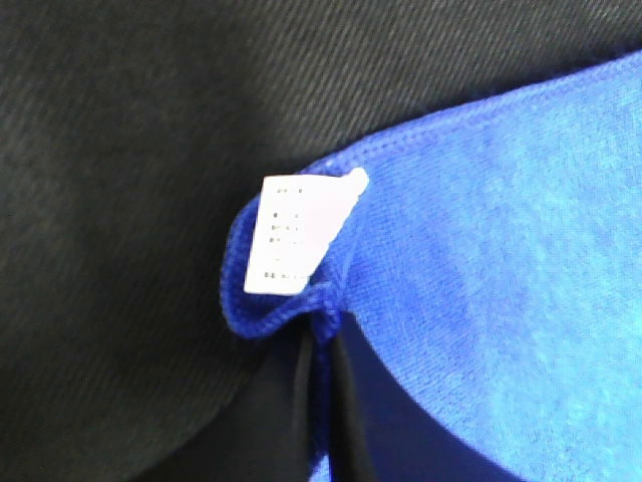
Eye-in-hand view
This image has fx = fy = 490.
<question>Say the depth of the surface at x=63, y=460.
(1) 4.3 inches
(2) 7.3 inches</question>
<answer>1</answer>
<question>Given the surface at x=117, y=309 and the surface at x=584, y=164, return the one farther from the camera.
(1) the surface at x=584, y=164
(2) the surface at x=117, y=309</question>
<answer>1</answer>
<question>Depth check: which is nearer the camera, the surface at x=539, y=128 or the surface at x=166, y=309?
(1) the surface at x=539, y=128
(2) the surface at x=166, y=309</question>
<answer>2</answer>
<question>need distance the surface at x=435, y=184 to the surface at x=166, y=309
(1) 1.5 inches
(2) 2.9 inches
(3) 5.7 inches
(4) 11.1 inches</question>
<answer>2</answer>
<question>Please determine whether the surface at x=291, y=364 is closer to the camera than the surface at x=435, y=184.
(1) No
(2) Yes</question>
<answer>2</answer>
<question>I need the actual distance from the surface at x=117, y=309 to the surface at x=291, y=364, not the on-screen one.
(1) 0.9 inches
(2) 1.7 inches
(3) 3.3 inches</question>
<answer>2</answer>
<question>What is the direct line distance between the surface at x=539, y=128 and the surface at x=63, y=460?
(1) 5.7 inches
(2) 21.2 inches
(3) 11.0 inches
(4) 40.9 inches</question>
<answer>1</answer>
